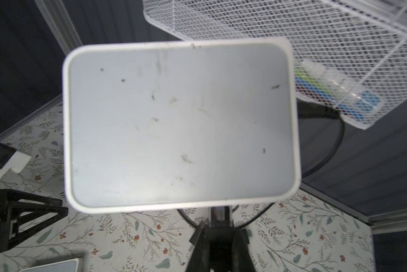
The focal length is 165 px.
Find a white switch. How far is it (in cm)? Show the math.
Position in the image: (180, 124)
Endpoints: (63, 131), (297, 120)
Size in the image = √((297 − 63)² + (131 − 120)²) = 234 px
True size ≈ 10.9 cm
Distance from the camera = focal length × true size ÷ size in the image = 165 × 10.9 ÷ 234 = 7.7 cm
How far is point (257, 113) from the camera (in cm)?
7.7
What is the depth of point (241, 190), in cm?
7.5
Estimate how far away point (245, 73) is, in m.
0.08
